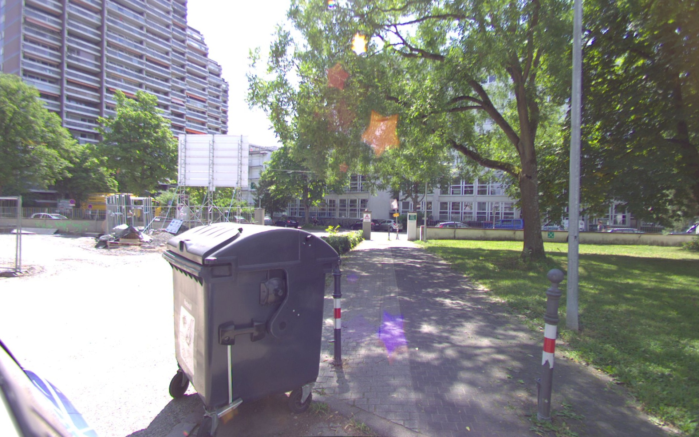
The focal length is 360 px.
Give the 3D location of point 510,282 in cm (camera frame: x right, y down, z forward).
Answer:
(339, 128, 740)

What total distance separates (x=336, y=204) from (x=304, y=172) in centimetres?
1335

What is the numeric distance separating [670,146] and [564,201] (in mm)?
3470

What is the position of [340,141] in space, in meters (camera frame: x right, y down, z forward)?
(-0.08, -1.87, 9.25)

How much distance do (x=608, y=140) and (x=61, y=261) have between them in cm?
2025

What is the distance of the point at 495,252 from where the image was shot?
14.0 meters

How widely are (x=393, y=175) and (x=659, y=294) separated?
13345mm

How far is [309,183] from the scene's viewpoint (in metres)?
46.8

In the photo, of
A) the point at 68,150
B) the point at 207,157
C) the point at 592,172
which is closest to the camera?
the point at 592,172

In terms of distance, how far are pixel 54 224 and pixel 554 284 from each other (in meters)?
31.9

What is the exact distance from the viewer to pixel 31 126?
1266 inches

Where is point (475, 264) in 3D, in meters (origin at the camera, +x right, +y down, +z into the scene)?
(3.64, 1.27, 10.04)

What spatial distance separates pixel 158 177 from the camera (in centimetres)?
2979

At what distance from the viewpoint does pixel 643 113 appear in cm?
1167

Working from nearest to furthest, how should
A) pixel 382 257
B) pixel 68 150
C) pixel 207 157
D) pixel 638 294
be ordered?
pixel 638 294 < pixel 382 257 < pixel 207 157 < pixel 68 150

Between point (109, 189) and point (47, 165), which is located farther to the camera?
point (109, 189)

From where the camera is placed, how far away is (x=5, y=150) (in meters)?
30.5

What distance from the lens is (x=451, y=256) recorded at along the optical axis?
12032 mm

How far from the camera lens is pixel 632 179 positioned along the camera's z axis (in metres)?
11.9

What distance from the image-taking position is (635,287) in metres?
6.91

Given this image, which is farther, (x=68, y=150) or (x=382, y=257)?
(x=68, y=150)

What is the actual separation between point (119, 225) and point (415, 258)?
14660 mm

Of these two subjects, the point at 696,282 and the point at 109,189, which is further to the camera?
the point at 109,189
